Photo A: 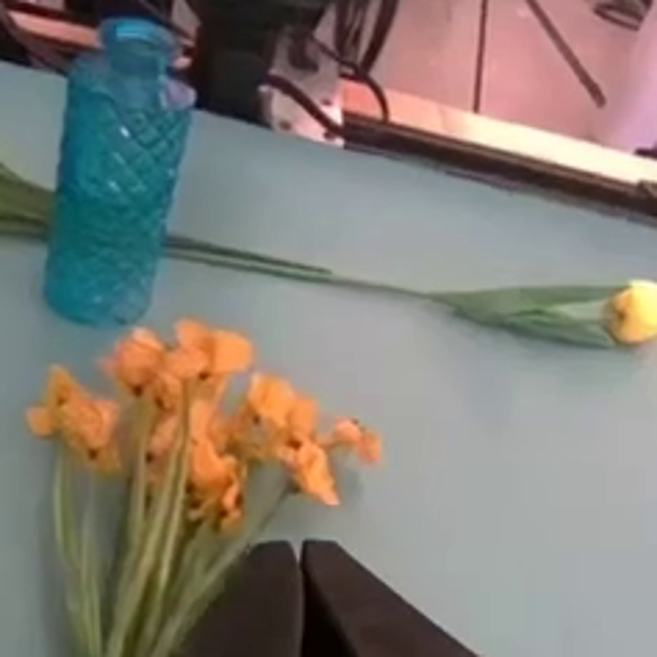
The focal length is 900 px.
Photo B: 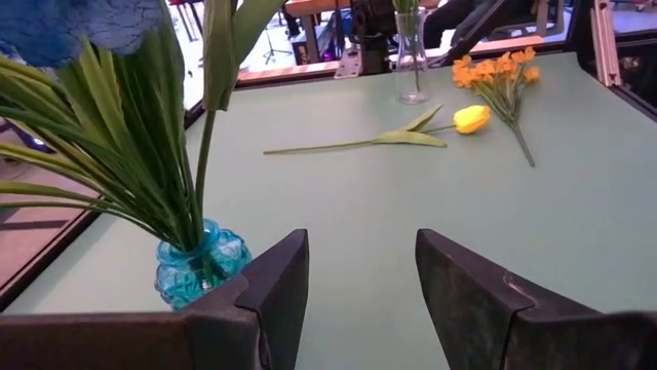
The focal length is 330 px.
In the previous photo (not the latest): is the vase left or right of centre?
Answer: Left
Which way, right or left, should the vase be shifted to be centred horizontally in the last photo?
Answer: Right
